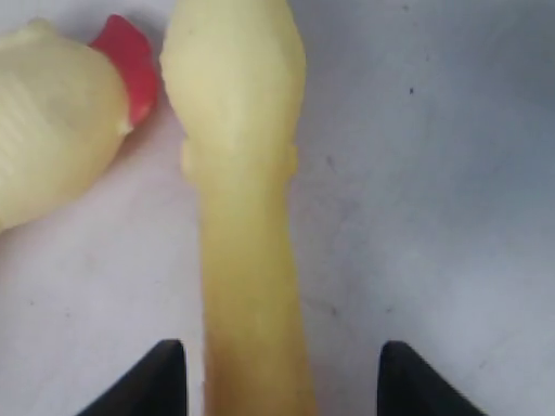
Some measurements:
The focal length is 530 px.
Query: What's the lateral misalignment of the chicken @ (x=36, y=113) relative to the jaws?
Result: left: 6 centimeters
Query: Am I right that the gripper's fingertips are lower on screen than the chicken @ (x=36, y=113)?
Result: yes
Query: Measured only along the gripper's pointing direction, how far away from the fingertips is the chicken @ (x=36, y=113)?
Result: around 3 centimeters
